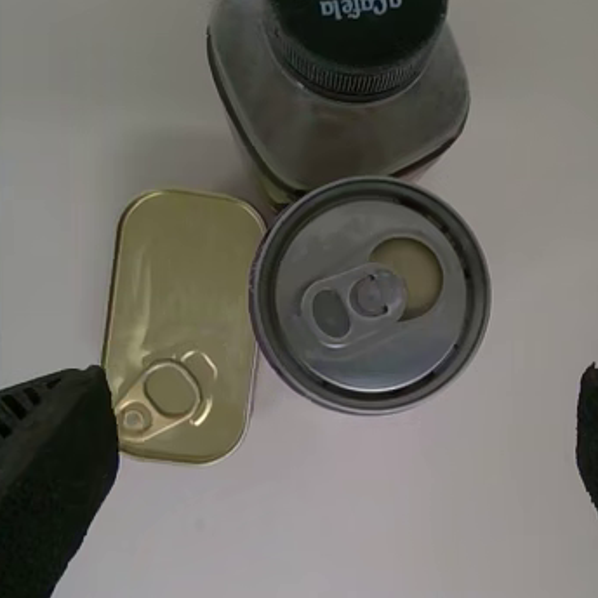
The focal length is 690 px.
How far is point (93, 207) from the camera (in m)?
0.291
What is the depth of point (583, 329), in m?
0.324
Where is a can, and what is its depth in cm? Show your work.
Pixel: (296, 327)
Endpoints: (252, 295), (489, 295)
Span in the image = 489 - 252 = 237 px
Actual span ≈ 5.5 cm
Depth = focal length * actual span / span in the image = 690 * 5.5 / 237 = 16.0 cm
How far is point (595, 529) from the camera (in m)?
0.326
